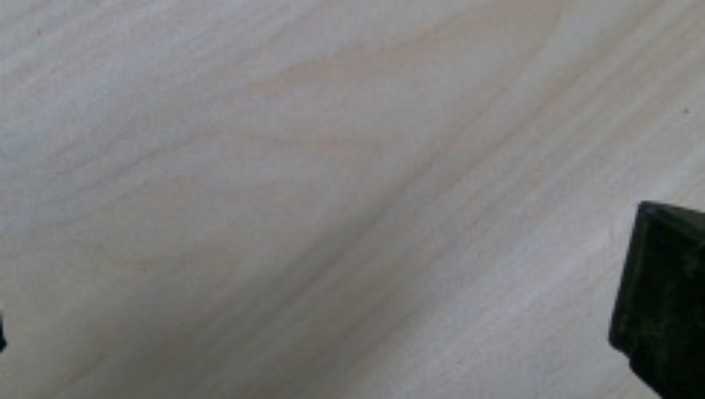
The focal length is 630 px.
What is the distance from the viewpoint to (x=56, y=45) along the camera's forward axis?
13.5 cm

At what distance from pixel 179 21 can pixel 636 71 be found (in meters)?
0.112

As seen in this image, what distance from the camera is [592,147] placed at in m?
0.162

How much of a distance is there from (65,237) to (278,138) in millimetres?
52

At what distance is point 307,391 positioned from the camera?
139mm

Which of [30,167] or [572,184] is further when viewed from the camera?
[572,184]

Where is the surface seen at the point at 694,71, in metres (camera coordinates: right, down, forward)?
(0.083, -0.031, 0.170)

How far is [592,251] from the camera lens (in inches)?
6.25

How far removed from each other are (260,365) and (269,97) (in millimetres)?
61

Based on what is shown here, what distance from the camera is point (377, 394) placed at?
0.143 metres

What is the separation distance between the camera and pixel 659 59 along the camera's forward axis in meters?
0.169

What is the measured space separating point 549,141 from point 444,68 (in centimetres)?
3.1

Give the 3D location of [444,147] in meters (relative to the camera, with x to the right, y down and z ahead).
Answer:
(0.021, -0.012, 0.153)

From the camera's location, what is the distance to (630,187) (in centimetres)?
16.3

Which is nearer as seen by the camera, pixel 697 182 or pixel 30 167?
pixel 30 167

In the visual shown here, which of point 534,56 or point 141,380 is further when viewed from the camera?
point 534,56

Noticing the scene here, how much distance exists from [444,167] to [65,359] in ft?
0.314

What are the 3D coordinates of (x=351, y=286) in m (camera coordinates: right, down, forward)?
(-0.001, 0.020, 0.144)

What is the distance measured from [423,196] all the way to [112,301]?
74 millimetres

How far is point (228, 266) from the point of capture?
0.452 feet

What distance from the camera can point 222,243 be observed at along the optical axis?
0.138 metres
